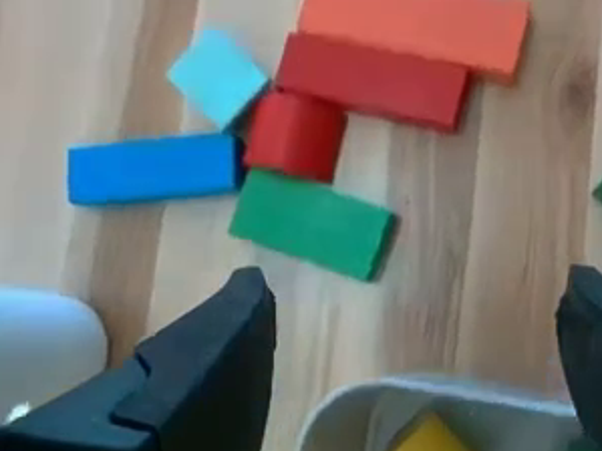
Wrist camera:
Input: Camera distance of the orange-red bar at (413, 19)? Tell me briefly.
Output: The depth is 251 mm.
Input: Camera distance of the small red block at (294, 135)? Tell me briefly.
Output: The depth is 257 mm.
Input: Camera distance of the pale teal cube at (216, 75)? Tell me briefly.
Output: The depth is 268 mm.
